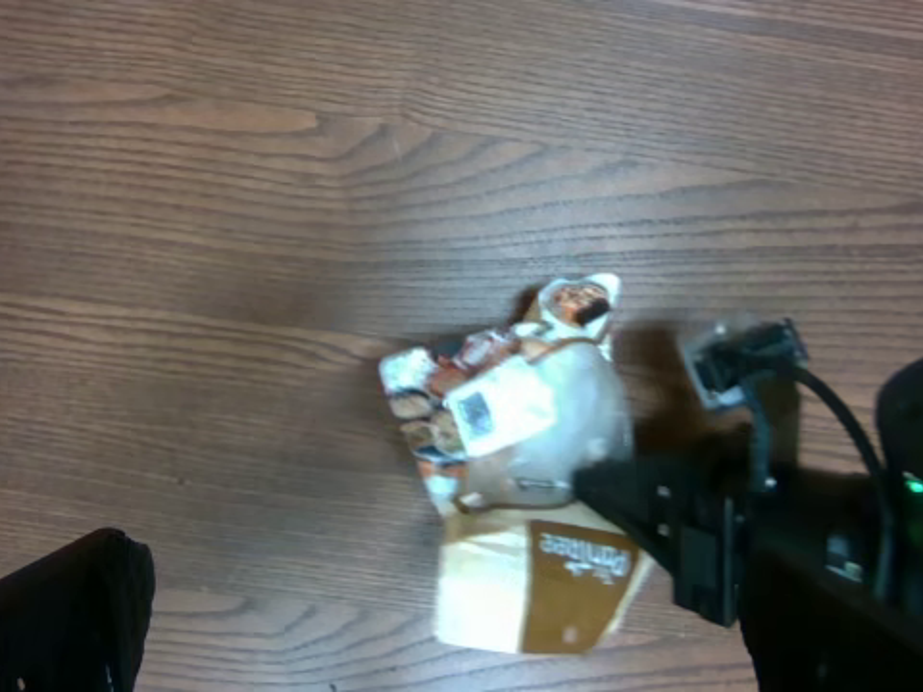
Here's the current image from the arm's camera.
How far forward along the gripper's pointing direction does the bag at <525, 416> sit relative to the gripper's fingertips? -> Around 0.211 meters
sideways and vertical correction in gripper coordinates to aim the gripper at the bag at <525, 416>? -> Right 0.045 meters; down 0.106 meters
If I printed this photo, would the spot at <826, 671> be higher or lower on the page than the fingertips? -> Lower
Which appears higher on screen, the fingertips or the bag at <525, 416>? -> The bag at <525, 416>
